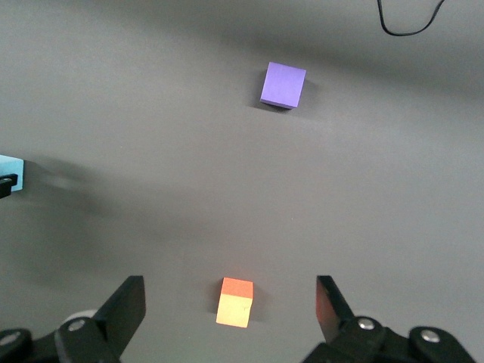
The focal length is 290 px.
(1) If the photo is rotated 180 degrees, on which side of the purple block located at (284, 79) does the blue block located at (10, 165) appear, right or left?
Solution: right
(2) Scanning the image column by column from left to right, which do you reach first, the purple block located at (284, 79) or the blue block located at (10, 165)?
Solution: the blue block
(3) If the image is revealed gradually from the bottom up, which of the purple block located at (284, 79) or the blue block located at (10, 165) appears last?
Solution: the purple block
